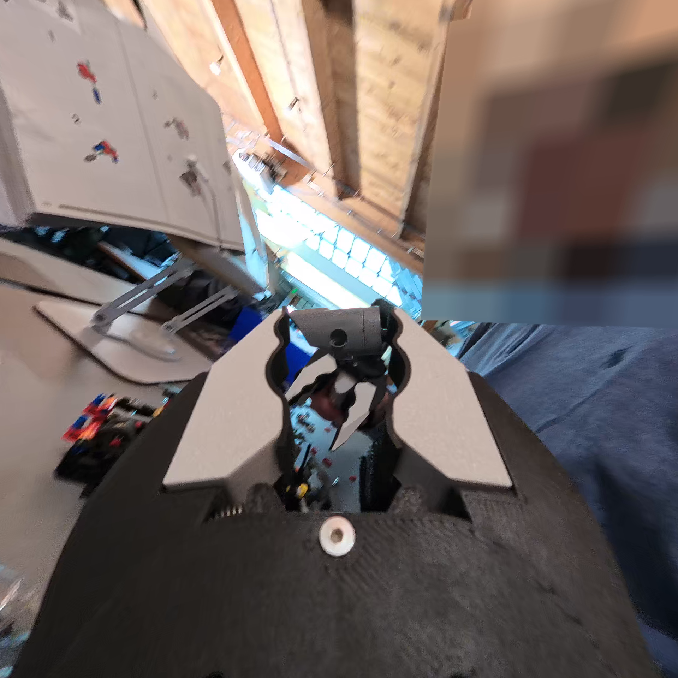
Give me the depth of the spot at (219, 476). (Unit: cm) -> approximately 6.2 centimetres
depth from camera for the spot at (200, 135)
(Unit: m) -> approximately 0.323 metres
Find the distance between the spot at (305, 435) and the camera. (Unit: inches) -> approximately 20.4 inches
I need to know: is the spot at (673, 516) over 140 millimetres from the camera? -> yes
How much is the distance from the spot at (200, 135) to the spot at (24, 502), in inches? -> approximately 14.2 inches
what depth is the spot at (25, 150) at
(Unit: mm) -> approximately 184 millimetres
